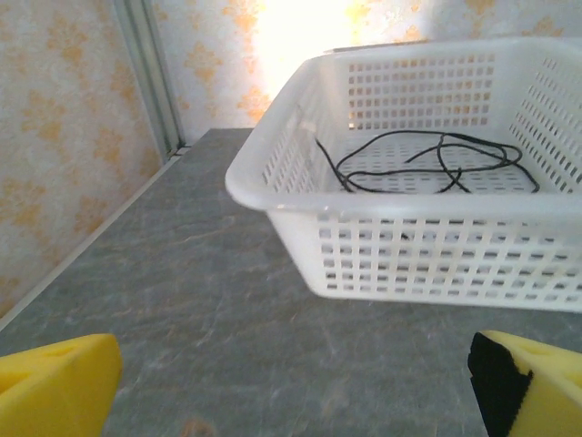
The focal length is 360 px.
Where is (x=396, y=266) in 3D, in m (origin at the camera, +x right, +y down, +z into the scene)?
(0.061, 0.026, 0.199)

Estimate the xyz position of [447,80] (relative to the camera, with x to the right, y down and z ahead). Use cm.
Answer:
(19.2, -16.5, 42.3)

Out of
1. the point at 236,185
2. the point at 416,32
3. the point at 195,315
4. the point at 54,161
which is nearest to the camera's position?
the point at 236,185

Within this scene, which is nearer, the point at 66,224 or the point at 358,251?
the point at 358,251

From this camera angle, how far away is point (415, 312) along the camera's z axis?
235 millimetres

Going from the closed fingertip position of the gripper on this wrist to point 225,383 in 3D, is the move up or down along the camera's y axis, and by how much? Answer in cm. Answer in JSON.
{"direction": "down", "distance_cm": 6.0}

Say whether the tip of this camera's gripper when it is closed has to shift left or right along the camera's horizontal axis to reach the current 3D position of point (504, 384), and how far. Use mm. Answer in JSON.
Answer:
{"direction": "right", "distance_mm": 47}

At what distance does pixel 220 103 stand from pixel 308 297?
38.7 centimetres

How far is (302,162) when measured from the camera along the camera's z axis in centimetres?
29.9

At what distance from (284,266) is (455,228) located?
0.147m

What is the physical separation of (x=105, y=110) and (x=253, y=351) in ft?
1.251

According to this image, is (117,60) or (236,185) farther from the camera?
(117,60)

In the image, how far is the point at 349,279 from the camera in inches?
8.76

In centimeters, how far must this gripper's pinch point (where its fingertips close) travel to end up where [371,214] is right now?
8.2

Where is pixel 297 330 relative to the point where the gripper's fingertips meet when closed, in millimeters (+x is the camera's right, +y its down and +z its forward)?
(6, 37, 138)

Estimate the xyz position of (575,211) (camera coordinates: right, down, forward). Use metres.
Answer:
(0.114, -0.003, 0.141)

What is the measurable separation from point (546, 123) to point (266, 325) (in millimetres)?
325

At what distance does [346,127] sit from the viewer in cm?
45.7

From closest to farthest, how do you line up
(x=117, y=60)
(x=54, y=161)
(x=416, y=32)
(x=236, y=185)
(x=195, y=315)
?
(x=236, y=185), (x=195, y=315), (x=54, y=161), (x=416, y=32), (x=117, y=60)

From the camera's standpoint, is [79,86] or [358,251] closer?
[358,251]

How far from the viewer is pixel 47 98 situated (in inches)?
14.60

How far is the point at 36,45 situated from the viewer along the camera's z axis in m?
0.357

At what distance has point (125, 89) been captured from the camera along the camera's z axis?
48.5cm

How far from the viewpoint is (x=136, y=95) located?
509 millimetres

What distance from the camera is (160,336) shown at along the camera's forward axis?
0.238m

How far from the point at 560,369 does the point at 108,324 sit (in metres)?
0.258

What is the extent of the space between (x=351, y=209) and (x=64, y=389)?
0.119 meters
